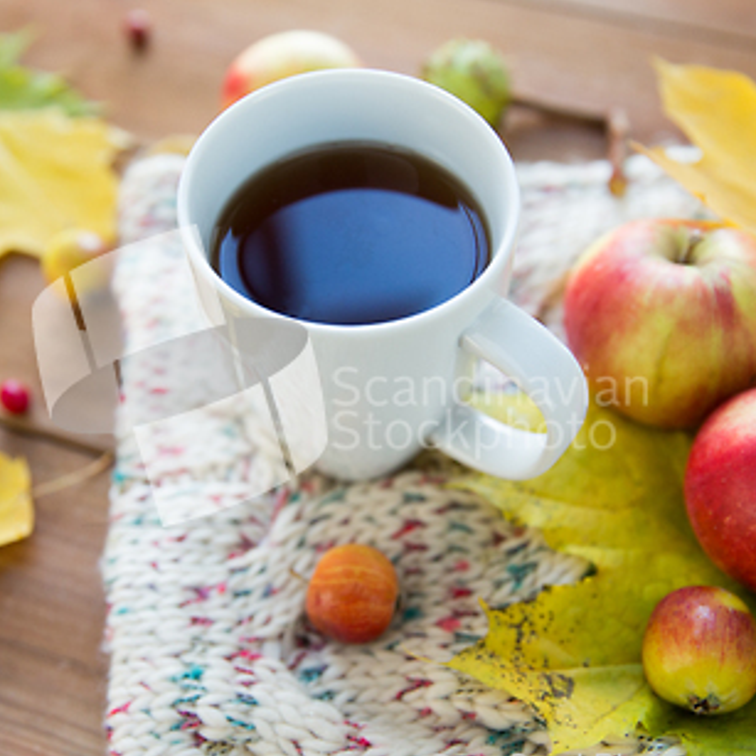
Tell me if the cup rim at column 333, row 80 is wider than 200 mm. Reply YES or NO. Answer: NO
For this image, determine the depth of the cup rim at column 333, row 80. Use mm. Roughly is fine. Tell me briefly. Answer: Estimated at 302 mm.
